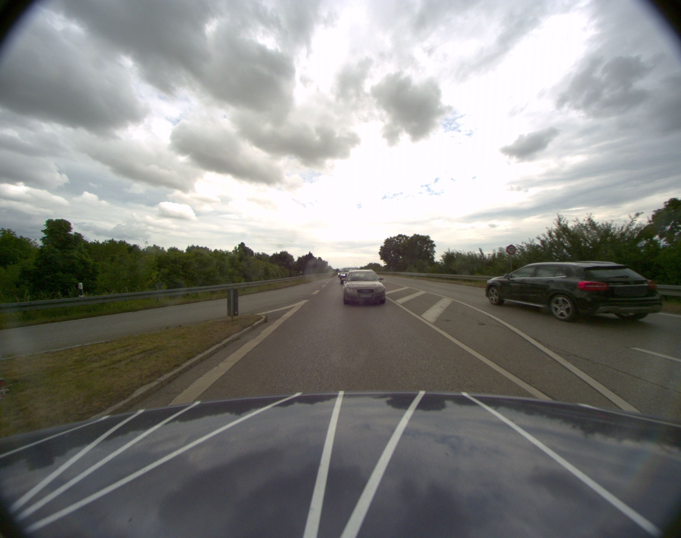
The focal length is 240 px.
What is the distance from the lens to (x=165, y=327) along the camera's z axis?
24.1 ft

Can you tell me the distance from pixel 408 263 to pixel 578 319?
45.2 m

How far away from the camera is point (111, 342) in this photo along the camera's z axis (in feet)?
19.4

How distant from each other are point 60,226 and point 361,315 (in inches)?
908

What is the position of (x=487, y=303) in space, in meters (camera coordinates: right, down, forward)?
(6.01, 1.32, 9.85)

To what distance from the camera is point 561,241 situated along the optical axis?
12.8m

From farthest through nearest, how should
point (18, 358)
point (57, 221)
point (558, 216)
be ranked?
1. point (57, 221)
2. point (558, 216)
3. point (18, 358)

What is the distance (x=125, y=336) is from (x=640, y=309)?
38.2ft

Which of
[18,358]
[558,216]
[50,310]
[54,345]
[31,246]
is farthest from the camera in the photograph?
[31,246]

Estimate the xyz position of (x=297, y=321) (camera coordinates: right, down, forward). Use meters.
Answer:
(-1.40, 1.58, 7.58)

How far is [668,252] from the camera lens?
27.8 feet

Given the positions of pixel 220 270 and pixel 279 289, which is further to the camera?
pixel 220 270

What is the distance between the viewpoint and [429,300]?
11.1 m

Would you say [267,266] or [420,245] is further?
[420,245]

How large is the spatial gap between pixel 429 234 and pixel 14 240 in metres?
65.9

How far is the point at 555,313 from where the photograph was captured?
6.17 metres

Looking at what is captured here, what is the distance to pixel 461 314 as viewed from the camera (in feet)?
25.5

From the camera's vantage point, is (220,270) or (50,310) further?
(220,270)

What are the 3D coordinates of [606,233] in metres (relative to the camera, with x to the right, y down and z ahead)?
(12.55, -1.82, 11.34)

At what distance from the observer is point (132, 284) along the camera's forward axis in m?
14.4

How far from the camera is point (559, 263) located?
39.4ft

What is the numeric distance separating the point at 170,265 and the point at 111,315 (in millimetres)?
12992

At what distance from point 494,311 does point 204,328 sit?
29.7 ft
